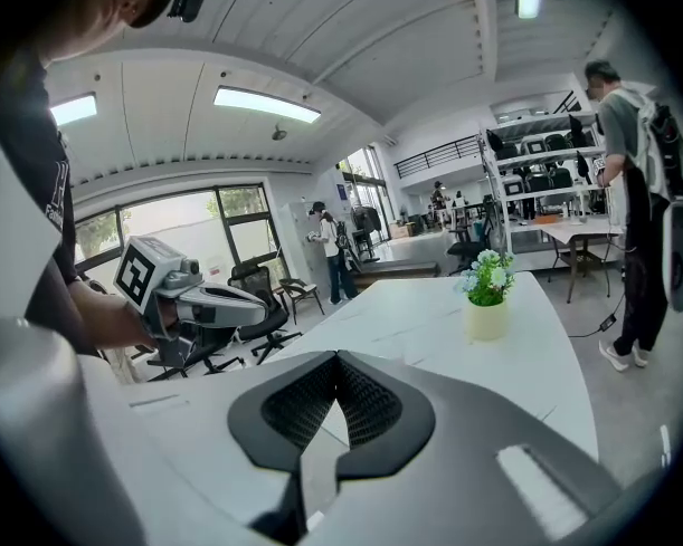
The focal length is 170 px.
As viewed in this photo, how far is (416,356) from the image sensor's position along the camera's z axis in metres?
0.333

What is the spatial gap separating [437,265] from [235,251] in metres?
3.498

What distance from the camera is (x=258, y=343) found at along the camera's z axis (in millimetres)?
2090

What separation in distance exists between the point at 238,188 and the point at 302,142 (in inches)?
57.97

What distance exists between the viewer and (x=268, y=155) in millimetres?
2591

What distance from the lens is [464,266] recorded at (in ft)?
7.562

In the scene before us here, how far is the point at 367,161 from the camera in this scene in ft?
17.336

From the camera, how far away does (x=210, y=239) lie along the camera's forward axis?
2387 mm

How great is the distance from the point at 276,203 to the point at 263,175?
2.014ft

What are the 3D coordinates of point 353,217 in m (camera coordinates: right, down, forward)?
(0.341, -1.548, 4.496)

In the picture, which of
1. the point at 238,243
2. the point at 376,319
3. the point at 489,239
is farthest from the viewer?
the point at 238,243

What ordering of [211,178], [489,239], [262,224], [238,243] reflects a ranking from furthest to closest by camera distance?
1. [262,224]
2. [238,243]
3. [211,178]
4. [489,239]

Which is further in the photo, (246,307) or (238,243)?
(238,243)

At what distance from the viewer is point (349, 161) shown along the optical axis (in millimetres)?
4688

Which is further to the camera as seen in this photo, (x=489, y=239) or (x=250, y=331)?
(x=489, y=239)

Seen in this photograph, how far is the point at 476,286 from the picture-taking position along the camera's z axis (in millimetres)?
279

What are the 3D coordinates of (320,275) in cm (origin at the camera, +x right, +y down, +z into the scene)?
(-40.1, 4.2, 314.6)

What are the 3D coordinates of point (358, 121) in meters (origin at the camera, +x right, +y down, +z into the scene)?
(0.291, -2.590, 2.258)

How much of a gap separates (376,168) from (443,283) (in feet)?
20.210

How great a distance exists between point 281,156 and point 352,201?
2490 mm

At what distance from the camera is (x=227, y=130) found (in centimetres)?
154.4

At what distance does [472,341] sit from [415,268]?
2568 millimetres

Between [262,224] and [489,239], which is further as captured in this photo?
[262,224]
